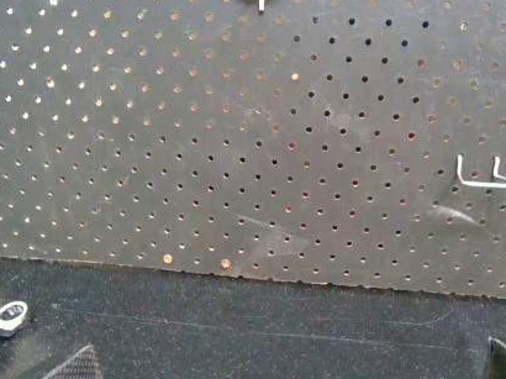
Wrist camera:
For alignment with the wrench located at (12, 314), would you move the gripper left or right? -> Left
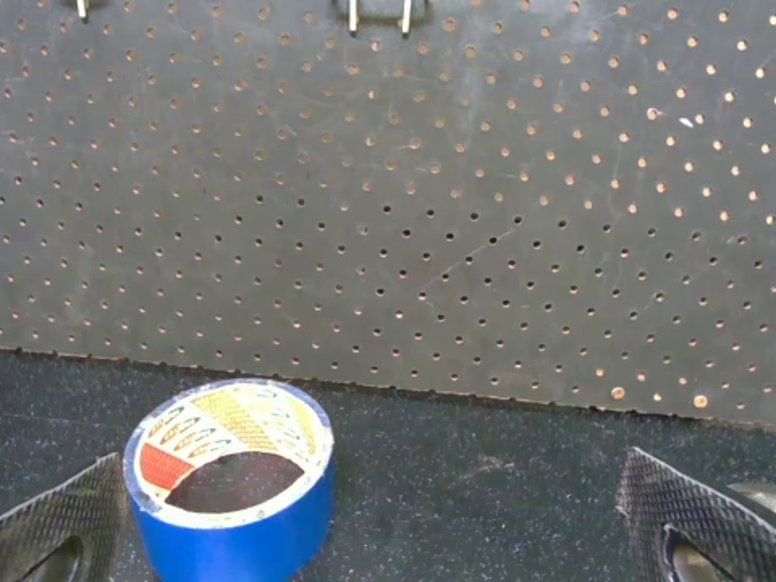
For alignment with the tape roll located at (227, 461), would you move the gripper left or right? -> Left
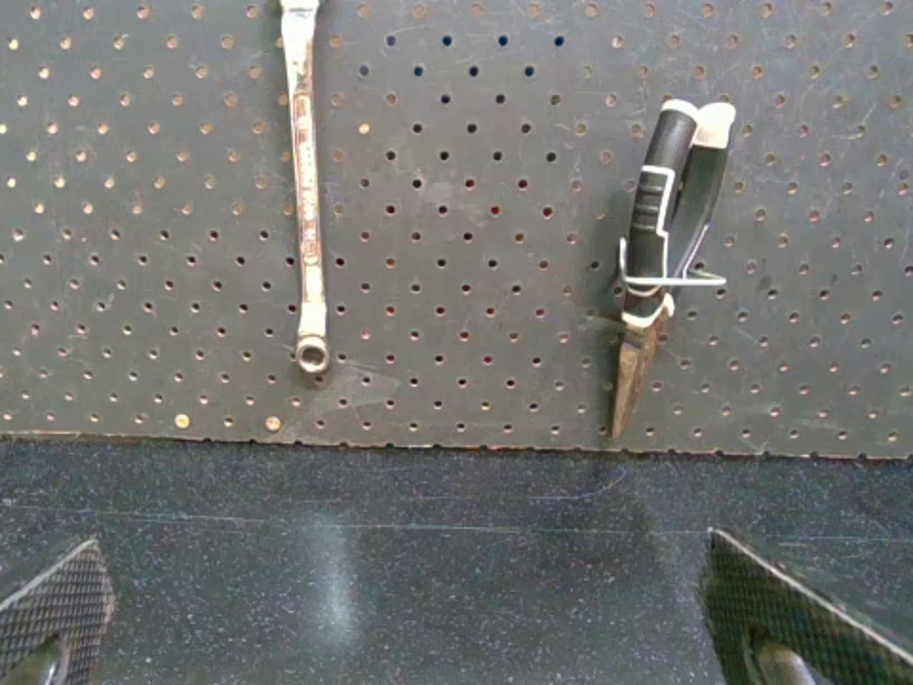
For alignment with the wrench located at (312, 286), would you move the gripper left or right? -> Left
